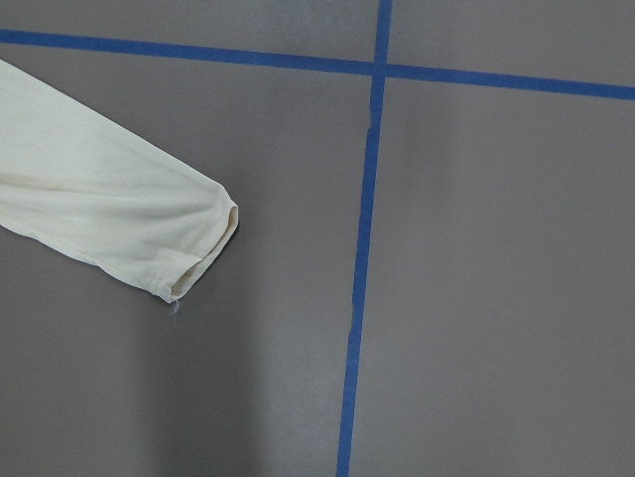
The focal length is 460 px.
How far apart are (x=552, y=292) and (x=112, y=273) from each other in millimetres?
342

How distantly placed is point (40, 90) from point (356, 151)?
24.6 centimetres

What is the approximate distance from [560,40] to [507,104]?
64 mm

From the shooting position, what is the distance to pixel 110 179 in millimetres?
350

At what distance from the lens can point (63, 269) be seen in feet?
1.164

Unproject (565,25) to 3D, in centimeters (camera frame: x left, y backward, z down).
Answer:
(-19.1, -35.4, -16.4)

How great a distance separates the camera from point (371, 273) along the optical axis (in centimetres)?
35.9

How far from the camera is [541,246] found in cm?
36.1

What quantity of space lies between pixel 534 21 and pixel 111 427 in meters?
0.456

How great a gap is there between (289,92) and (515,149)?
181mm

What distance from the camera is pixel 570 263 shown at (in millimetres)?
362

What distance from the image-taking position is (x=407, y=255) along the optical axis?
1.178ft

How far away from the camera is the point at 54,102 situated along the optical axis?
34.8 centimetres

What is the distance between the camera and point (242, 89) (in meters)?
0.352

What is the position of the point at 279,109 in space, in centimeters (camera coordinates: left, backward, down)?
(3.0, -35.3, -9.8)

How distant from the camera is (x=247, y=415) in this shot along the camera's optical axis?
1.183 feet

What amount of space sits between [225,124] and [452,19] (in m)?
0.192

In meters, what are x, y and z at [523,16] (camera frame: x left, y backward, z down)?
(-0.158, -0.353, -0.170)
